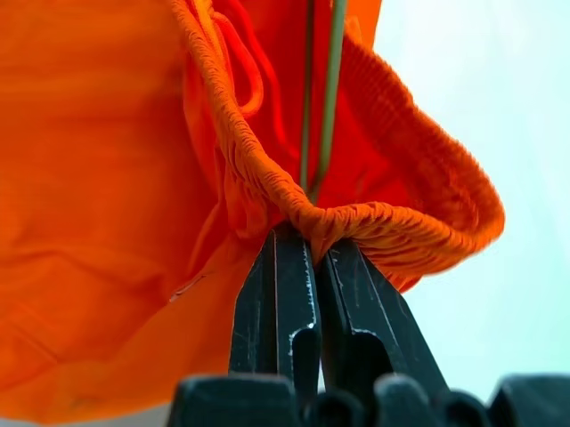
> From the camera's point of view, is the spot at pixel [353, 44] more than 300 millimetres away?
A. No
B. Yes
A
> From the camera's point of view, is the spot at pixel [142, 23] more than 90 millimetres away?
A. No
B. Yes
B
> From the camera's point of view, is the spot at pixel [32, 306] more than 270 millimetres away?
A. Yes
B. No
B
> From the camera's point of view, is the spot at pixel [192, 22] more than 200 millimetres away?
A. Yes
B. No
B
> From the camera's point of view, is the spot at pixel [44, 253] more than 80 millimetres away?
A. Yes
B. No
A
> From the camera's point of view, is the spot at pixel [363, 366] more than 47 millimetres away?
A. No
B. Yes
B
